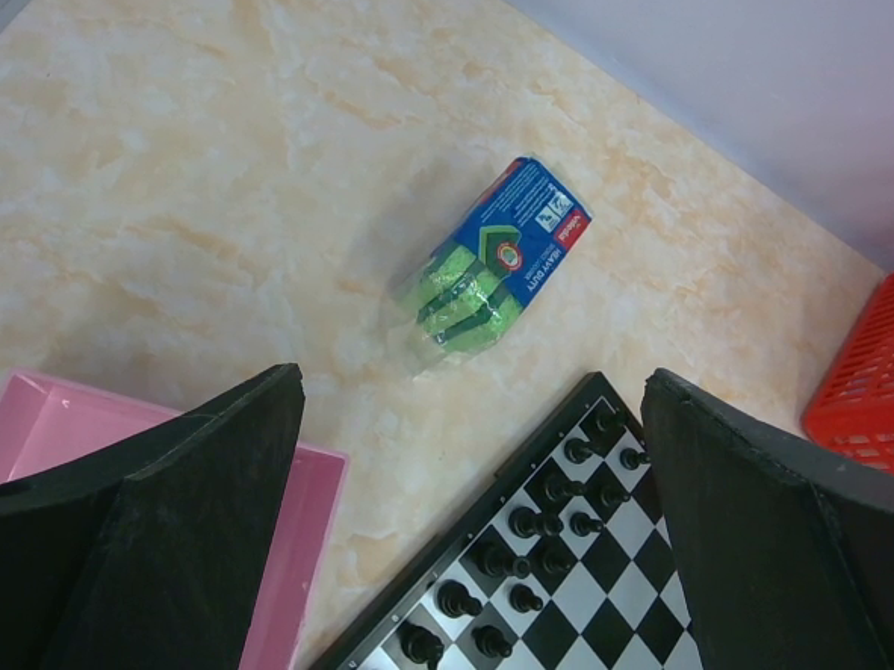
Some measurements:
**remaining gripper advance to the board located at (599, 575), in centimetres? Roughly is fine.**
Depth-wise, along the approach, the board located at (599, 575) lies in front of the fingers by 4 cm.

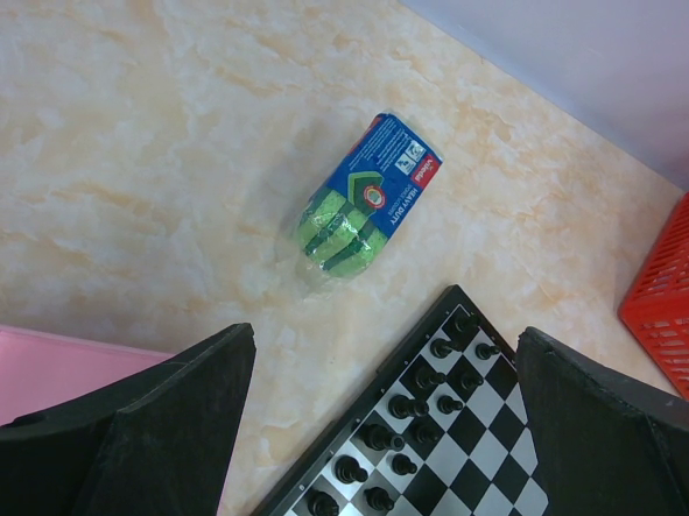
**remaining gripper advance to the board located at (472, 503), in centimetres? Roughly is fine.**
Depth-wise, along the approach, the board located at (472, 503) lies in front of the fingers by 2 cm.

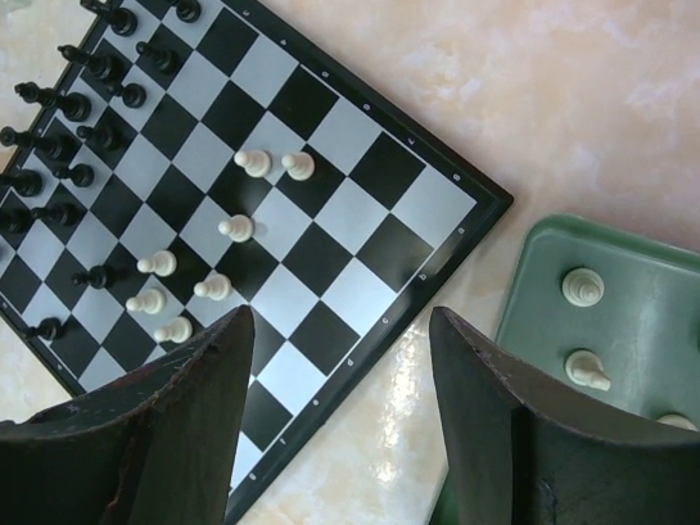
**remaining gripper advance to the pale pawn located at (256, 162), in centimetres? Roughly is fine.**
Depth-wise, along the approach, the pale pawn located at (256, 162) lies in front of the fingers by 14 cm.

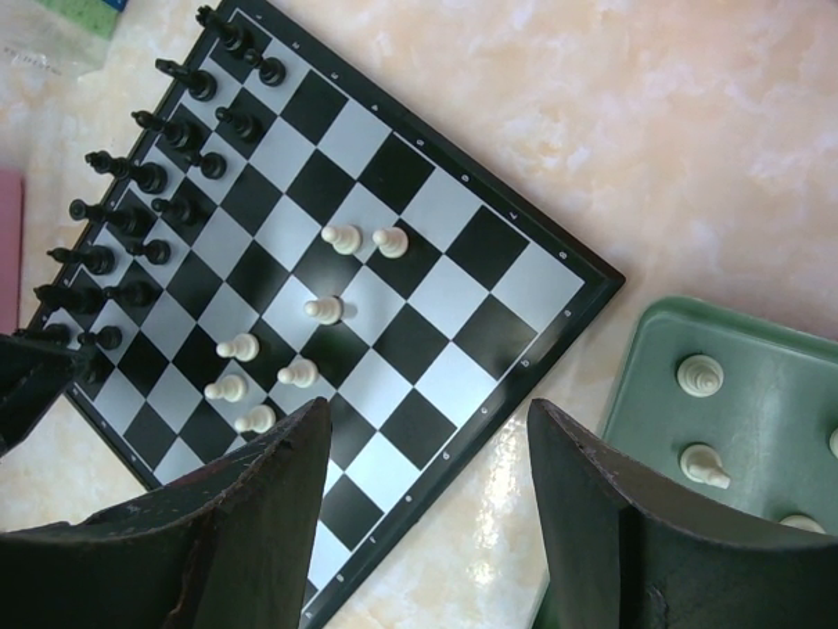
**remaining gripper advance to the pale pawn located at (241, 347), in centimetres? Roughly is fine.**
Depth-wise, along the approach, the pale pawn located at (241, 347) lies in front of the fingers by 11 cm.

